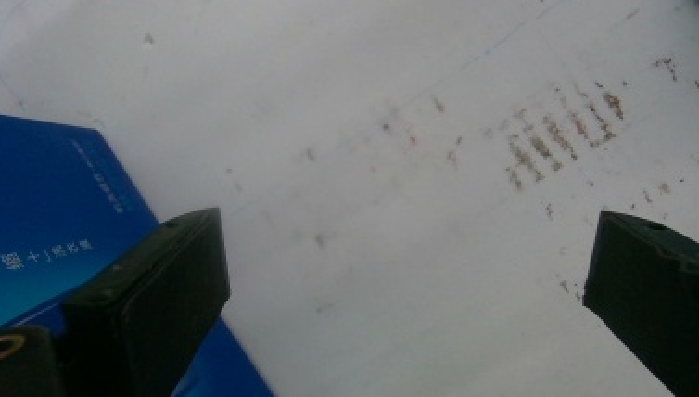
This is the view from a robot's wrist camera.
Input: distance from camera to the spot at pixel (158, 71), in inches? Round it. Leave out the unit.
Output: 10
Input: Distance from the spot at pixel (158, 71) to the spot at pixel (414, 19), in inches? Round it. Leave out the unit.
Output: 6
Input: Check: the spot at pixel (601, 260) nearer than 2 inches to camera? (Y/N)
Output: N.
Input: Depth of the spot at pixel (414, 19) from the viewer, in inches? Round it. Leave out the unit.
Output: 9
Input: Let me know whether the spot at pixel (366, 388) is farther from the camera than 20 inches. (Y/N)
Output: N.
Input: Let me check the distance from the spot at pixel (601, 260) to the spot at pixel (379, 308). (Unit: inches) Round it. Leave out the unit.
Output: 7
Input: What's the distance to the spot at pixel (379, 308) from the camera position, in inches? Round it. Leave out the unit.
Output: 9
